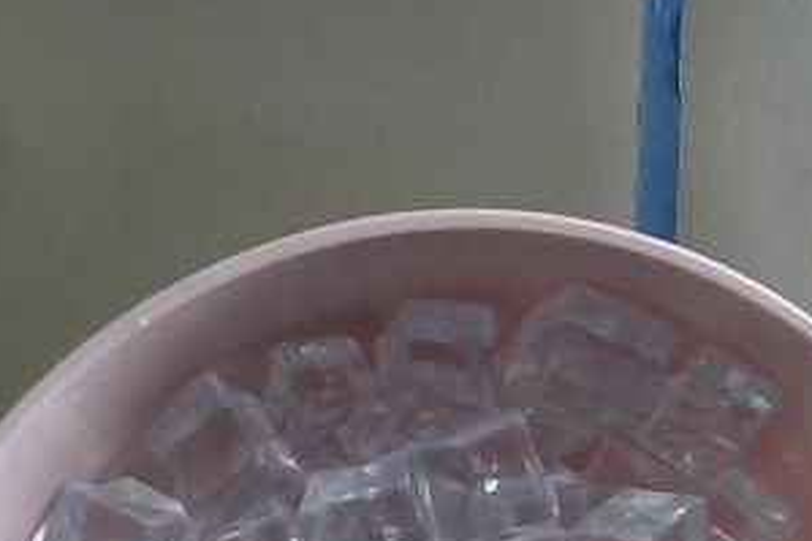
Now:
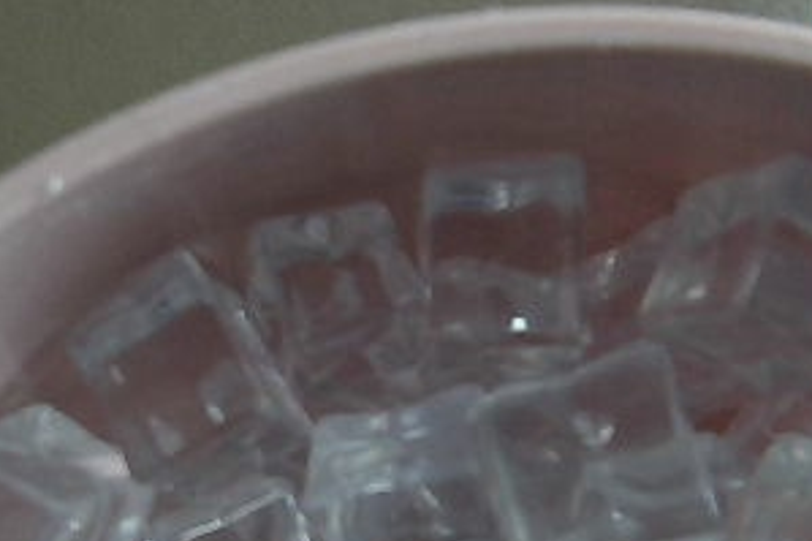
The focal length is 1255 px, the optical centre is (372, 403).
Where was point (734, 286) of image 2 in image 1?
[547, 363]
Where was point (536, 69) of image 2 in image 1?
[403, 246]
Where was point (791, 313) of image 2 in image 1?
[590, 382]
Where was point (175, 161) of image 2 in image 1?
[209, 309]
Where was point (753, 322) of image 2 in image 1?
[569, 389]
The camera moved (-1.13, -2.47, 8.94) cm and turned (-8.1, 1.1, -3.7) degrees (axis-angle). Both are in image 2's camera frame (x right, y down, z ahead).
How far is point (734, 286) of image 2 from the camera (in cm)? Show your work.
Same point in image 1: (547, 363)
Lens distortion: small
With the camera's turn undone = (547, 363) rotated by (8.1, -1.1, 3.7) degrees = (533, 195)
Parallax in x = 533 - 734 = -201 px
Pixels from centre = 533 - 372 = 161 px
Depth = (focal length × move right - pixels from centre × move ahead) / parallax = (1255 × (-1.13) - 161 × 8.94) / (-201) = (-1418.15 - 1439.34) / (-201) = -2857.49 / (-201) = 14.2 cm
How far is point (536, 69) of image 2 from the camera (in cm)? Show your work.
Same point in image 1: (403, 246)
Lens distortion: small
With the camera's turn undone = (403, 246) rotated by (8.1, -1.1, 3.7) degrees = (396, 63)
Parallax in x = 396 - 536 = -140 px
Pixels from centre = 396 - 372 = 24 px
Depth = (focal length × move right - pixels from centre × move ahead) / parallax = (1255 × (-1.13) - 24 × 8.94) / (-140) = (-1418.15 - 214.56) / (-140) = -1632.71 / (-140) = 11.7 cm
